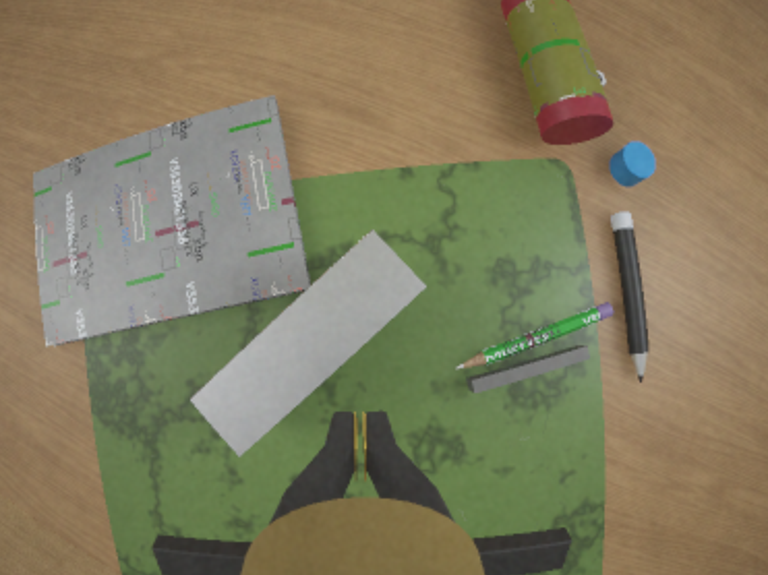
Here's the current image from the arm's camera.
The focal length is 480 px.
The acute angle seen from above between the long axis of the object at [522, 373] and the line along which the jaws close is 13 deg.
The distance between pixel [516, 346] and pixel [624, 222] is 126 millimetres.
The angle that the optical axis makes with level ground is 84 deg.
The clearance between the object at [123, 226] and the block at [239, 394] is 13 millimetres.
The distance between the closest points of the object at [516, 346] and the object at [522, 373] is 5 millimetres.
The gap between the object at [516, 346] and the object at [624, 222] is 12 millimetres.
